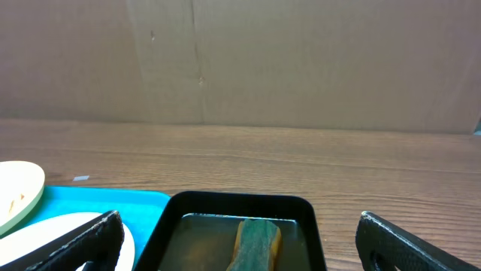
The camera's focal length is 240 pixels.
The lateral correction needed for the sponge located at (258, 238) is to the right.
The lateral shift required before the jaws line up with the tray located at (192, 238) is 5.9 centimetres to the left.
